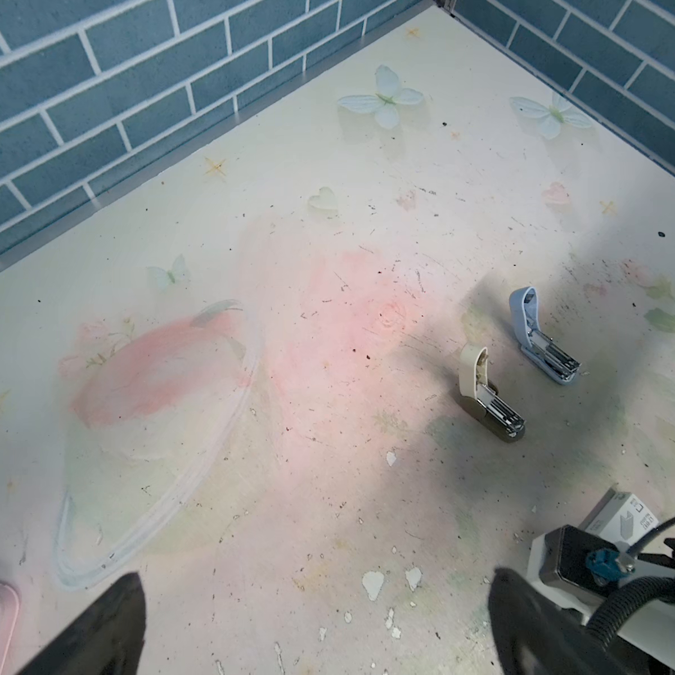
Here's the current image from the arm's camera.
**If only the right half of the picture were kept, would the cream stapler at pixel <487, 391> be cropped out?**
No

**Counting everything to the gripper's right as seen by the camera, is the cream stapler at pixel <487, 391> one of the things counted?**
Yes

